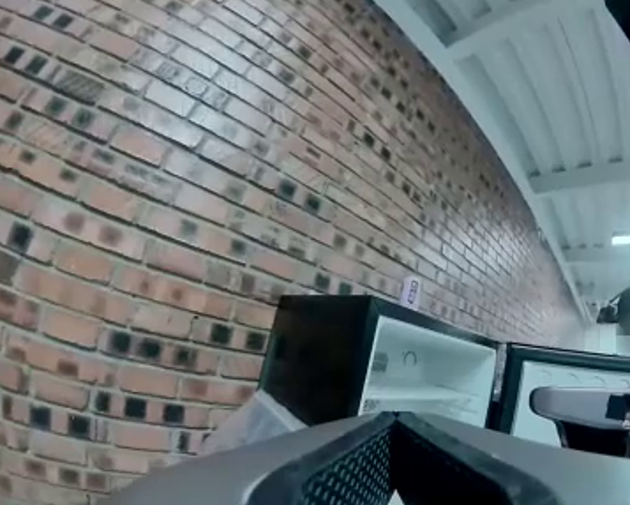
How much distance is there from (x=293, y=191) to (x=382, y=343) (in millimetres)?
426

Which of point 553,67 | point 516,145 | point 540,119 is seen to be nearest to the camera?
point 553,67

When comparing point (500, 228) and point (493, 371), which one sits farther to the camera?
point (500, 228)

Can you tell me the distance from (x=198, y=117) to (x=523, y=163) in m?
2.470

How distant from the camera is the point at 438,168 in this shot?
3.308 feet

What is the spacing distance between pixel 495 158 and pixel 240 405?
5.743 ft

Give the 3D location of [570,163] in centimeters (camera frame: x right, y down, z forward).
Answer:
(208.6, -86.6, 157.6)

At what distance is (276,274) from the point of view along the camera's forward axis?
0.631 m

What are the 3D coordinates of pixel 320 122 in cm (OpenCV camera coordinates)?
(0.3, -36.2, 73.2)

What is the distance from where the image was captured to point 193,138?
0.565 meters

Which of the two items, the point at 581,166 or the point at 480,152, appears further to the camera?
the point at 581,166

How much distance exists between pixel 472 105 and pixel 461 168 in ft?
1.654

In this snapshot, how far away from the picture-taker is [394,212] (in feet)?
2.789

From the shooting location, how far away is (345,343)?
0.354 meters

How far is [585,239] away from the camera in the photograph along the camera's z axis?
89.60 inches

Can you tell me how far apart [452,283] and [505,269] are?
2.140 feet

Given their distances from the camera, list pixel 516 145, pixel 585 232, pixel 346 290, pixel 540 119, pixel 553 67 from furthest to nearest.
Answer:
pixel 585 232
pixel 516 145
pixel 540 119
pixel 553 67
pixel 346 290

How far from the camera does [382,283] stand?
79.3 cm

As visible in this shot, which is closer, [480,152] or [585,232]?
[480,152]

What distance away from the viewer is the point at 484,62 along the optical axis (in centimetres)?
129.9

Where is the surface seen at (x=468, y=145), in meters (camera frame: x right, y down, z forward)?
(0.745, -0.573, 1.177)

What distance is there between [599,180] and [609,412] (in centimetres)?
252.7

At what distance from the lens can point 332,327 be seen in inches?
15.54
